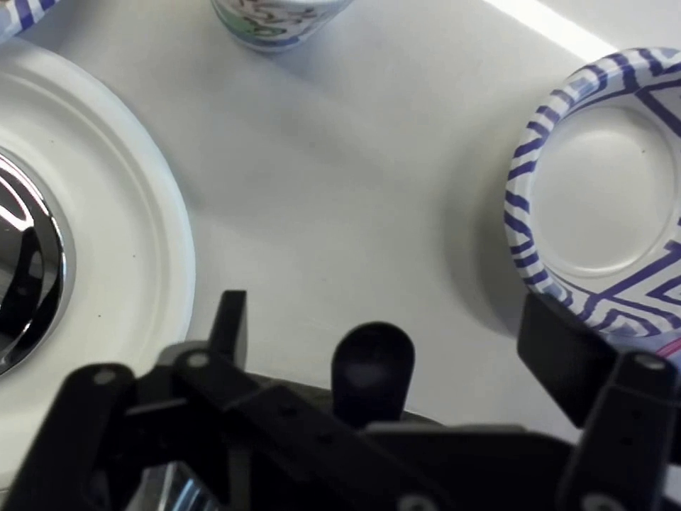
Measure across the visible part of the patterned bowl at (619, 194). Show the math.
Real size ≈ 14.5 cm
Opposite edges: (619, 52), (619, 335)
Apparent size = 335 − 52 = 283 px
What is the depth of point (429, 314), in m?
0.300
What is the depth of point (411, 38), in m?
0.278
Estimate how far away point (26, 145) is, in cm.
26.1
